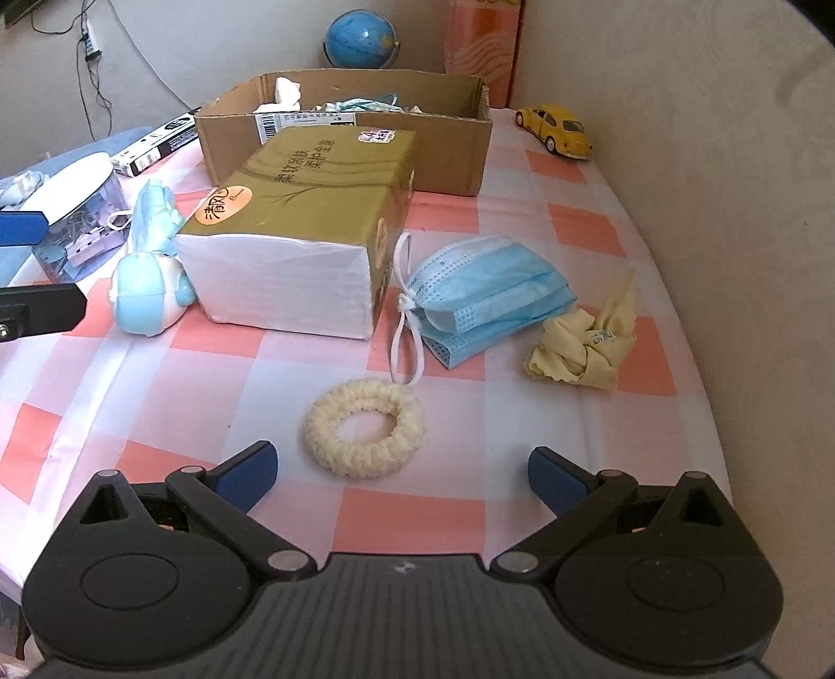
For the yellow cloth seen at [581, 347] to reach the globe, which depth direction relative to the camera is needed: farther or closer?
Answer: Farther
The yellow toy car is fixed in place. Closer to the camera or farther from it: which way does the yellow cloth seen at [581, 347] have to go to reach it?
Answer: Farther
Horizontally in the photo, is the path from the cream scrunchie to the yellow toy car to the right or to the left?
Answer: Right
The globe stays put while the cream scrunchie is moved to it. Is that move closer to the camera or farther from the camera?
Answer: Farther
